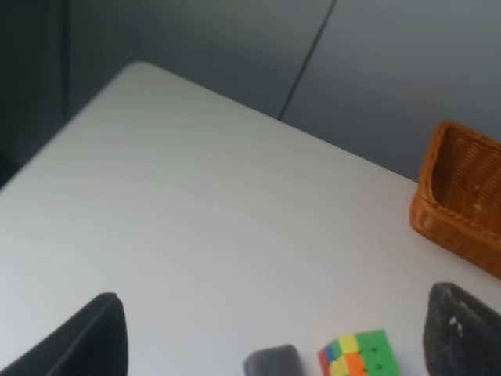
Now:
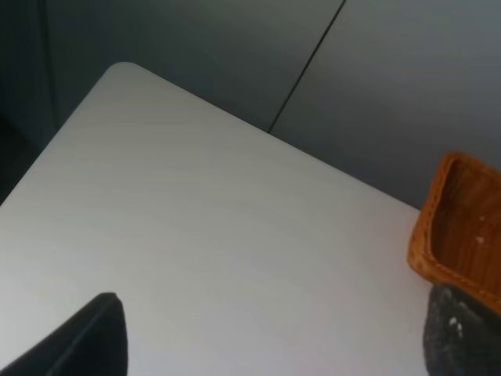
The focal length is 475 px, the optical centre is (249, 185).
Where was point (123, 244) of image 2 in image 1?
[164, 218]
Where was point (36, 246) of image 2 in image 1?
[84, 219]
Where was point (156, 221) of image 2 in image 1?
[193, 198]
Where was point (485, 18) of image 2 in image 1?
out of view
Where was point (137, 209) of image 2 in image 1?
[174, 189]
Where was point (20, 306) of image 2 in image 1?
[72, 270]
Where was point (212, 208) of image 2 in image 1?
[244, 188]
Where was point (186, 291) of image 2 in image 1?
[228, 257]
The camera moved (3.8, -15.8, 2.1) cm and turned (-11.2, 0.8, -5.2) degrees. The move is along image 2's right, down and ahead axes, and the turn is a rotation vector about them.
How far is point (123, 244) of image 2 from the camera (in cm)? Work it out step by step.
Same point in image 1: (164, 218)
Lens distortion: small
Corrected for the turn = (164, 218) rotated by (11.2, -0.8, 5.2) degrees = (158, 117)
Shift in y = 117 - 244 = -127 px
Pixels from centre = 117 - 185 = -68 px
Depth = (focal length * move down - pixels from centre * move ahead) / shift = (475 * (-15.8) - (-68) * 2.1) / (-127) = (-7505 - (-142.8)) / (-127) = -7362.2 / (-127) = 58.0 cm
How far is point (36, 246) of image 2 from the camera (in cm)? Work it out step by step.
Same point in image 1: (84, 219)
Lens distortion: small
Corrected for the turn = (84, 219) rotated by (11.2, -0.8, 5.2) degrees = (77, 110)
Shift in y = 110 - 246 = -136 px
Pixels from centre = 110 - 185 = -75 px
Depth = (focal length * move down - pixels from centre * move ahead) / shift = (475 * (-15.8) - (-75) * 2.1) / (-136) = (-7505 - (-157.5)) / (-136) = -7347.5 / (-136) = 54.0 cm
